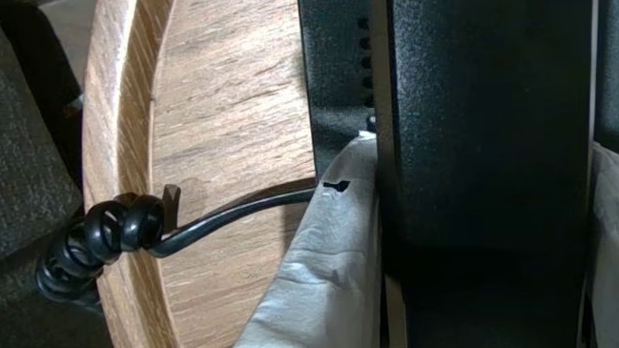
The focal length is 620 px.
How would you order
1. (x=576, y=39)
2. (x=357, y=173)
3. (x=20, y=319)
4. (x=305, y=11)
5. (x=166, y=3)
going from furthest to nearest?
1. (x=20, y=319)
2. (x=166, y=3)
3. (x=305, y=11)
4. (x=357, y=173)
5. (x=576, y=39)

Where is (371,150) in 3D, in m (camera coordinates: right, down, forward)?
(0.013, -0.005, 0.131)

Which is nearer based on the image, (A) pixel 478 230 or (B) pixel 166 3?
(A) pixel 478 230

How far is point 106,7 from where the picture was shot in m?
0.18

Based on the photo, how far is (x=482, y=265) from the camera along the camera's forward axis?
0.370 feet

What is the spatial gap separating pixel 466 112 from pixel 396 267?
33 millimetres

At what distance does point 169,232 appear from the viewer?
0.615 feet

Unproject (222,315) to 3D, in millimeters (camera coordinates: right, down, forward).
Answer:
(-25, 42, 192)

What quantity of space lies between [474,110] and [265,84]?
0.08 meters

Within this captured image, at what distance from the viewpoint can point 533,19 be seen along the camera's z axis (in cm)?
10.1

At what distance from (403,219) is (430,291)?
1.5 centimetres

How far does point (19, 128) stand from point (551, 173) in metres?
0.64

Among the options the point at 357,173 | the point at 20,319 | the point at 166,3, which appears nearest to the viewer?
the point at 357,173

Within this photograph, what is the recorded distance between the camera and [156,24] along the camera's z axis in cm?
17.8

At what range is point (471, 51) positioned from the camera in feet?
0.34

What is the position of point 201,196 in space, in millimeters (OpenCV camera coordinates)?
(-30, 7, 186)

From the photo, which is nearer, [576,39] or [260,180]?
[576,39]

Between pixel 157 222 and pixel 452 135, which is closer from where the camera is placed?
pixel 452 135

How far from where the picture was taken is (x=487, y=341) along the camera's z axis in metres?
0.12

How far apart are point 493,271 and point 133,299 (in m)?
0.11

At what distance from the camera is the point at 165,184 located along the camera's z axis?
0.19 metres

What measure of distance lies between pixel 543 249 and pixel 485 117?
0.089 feet

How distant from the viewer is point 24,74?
28.87 inches
